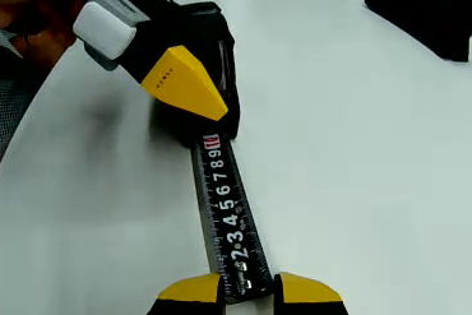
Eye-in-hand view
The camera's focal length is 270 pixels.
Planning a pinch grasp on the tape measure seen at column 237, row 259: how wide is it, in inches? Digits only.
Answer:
1.0
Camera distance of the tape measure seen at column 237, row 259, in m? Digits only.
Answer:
0.116
